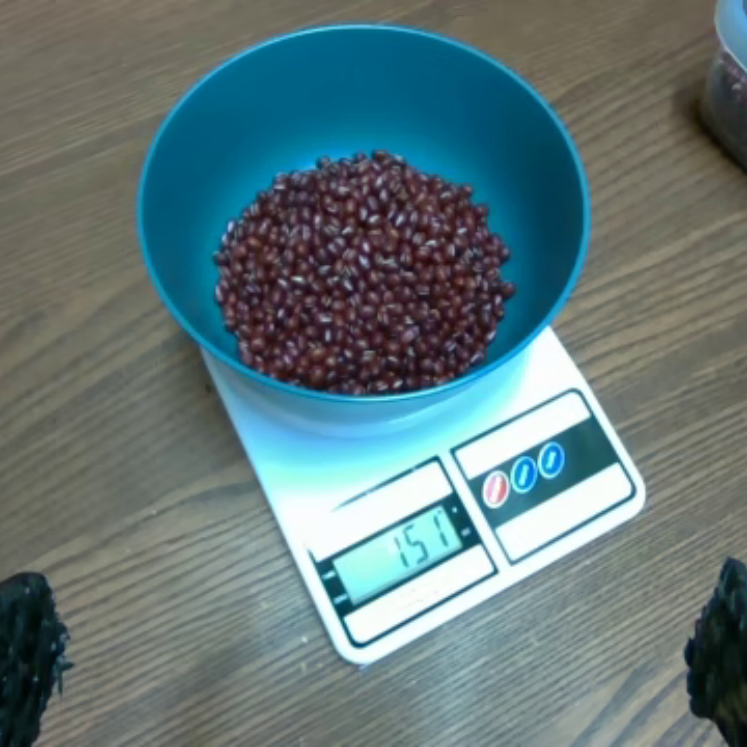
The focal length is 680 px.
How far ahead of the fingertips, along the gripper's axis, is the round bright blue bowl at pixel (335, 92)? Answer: Approx. 25.4 cm.
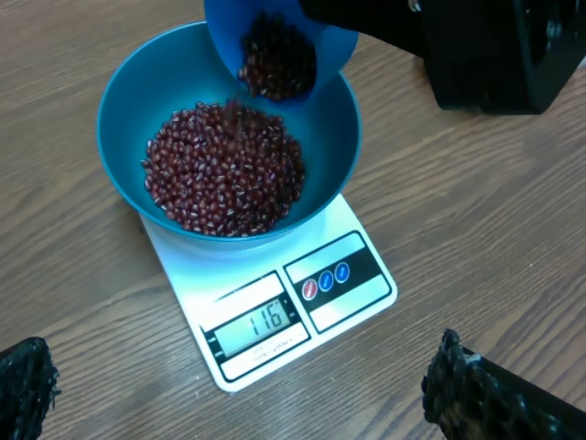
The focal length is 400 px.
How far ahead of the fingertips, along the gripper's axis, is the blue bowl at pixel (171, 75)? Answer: Approx. 24.2 cm.
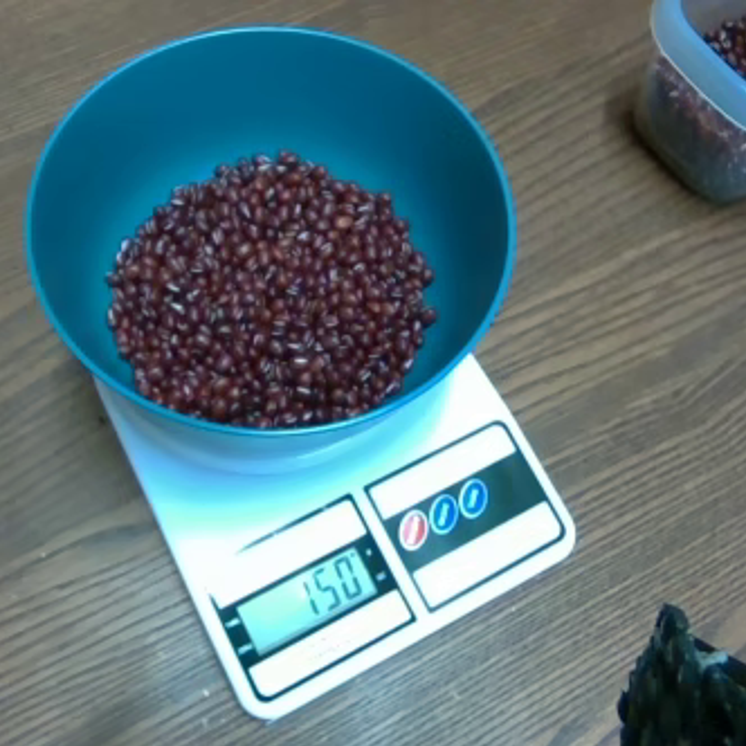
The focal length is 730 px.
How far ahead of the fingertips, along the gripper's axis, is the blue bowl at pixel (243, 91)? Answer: Approx. 25.2 cm.
